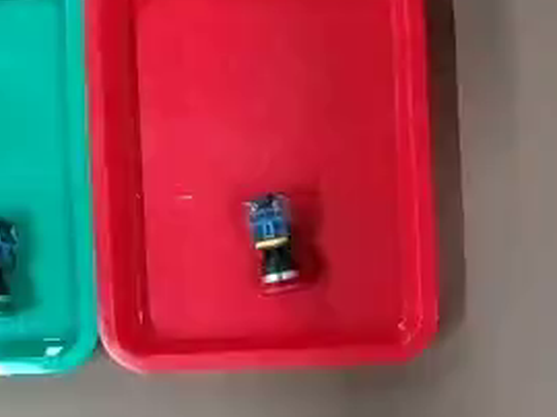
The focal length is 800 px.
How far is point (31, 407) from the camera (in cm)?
65.5
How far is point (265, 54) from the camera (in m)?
0.64
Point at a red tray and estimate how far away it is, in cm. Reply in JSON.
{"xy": [260, 67], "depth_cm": 63.6}
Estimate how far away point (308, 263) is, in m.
0.64
